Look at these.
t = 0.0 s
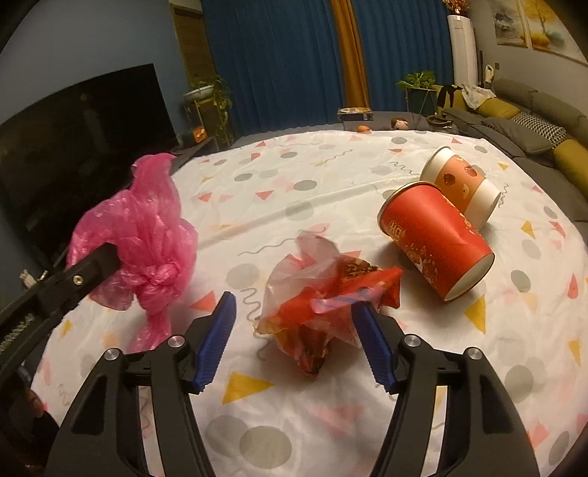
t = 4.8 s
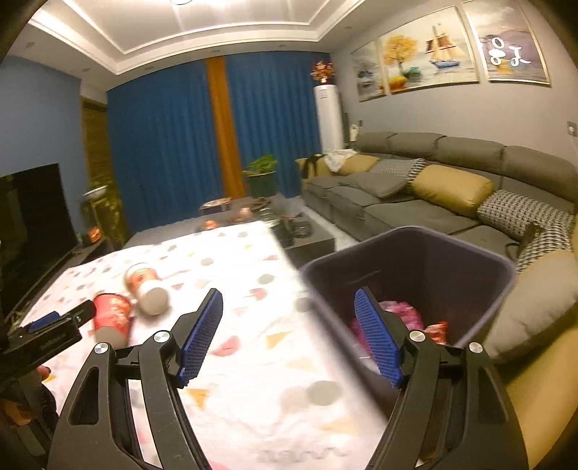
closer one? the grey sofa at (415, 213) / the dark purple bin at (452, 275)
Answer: The dark purple bin.
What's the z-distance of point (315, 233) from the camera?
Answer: About 44.4 inches.
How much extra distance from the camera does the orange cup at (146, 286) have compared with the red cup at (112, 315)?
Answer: About 2.3 inches.
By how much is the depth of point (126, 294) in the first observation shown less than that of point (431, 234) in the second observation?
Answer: 8.3 inches.
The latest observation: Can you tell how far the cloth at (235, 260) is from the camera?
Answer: About 17.8 inches.
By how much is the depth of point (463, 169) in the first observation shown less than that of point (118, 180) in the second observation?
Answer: 95.6 inches.
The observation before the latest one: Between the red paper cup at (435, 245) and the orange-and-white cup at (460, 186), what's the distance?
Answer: About 3.8 inches.
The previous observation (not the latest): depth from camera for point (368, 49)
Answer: About 81.3 inches.
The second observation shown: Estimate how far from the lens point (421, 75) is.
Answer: About 57.0 inches.
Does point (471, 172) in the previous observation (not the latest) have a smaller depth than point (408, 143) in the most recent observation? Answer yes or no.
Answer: Yes.
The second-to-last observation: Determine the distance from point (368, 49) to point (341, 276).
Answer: About 127.5 inches.
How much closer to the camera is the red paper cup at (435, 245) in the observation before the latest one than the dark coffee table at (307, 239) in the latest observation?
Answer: 36.8 inches.
